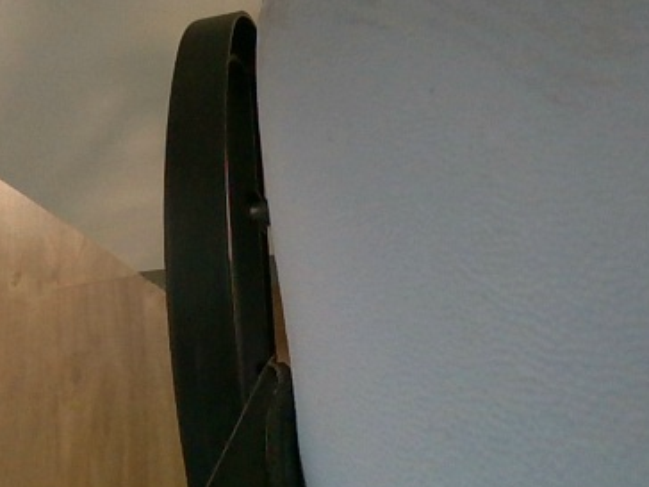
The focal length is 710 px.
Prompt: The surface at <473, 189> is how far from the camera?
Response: From where the picture was taken, the surface at <473, 189> is about 2.7 inches away.

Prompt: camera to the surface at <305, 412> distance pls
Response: The estimated depth of the surface at <305, 412> from the camera is 3.2 inches.

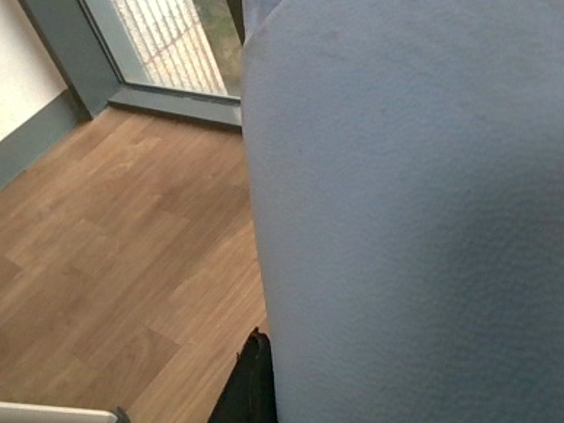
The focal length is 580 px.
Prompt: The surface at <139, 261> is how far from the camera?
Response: From where the picture was taken, the surface at <139, 261> is about 41.0 inches away.

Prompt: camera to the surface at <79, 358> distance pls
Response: The estimated depth of the surface at <79, 358> from the camera is 35.4 inches.

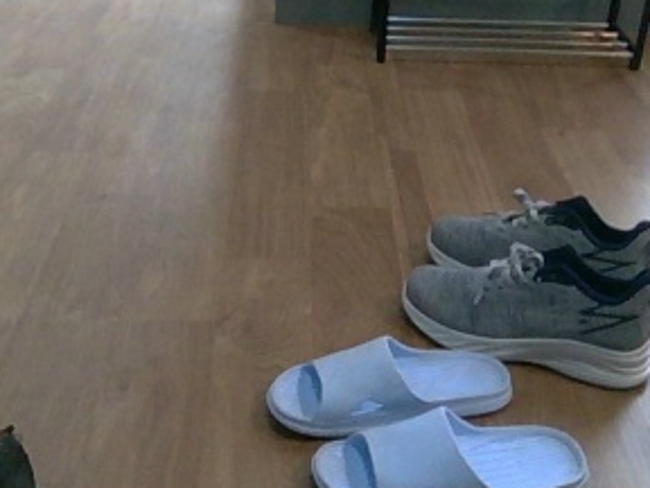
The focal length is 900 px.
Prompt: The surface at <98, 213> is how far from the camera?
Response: From where the picture was taken, the surface at <98, 213> is about 44.4 inches away.

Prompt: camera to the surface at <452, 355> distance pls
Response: The estimated depth of the surface at <452, 355> from the camera is 32.7 inches.

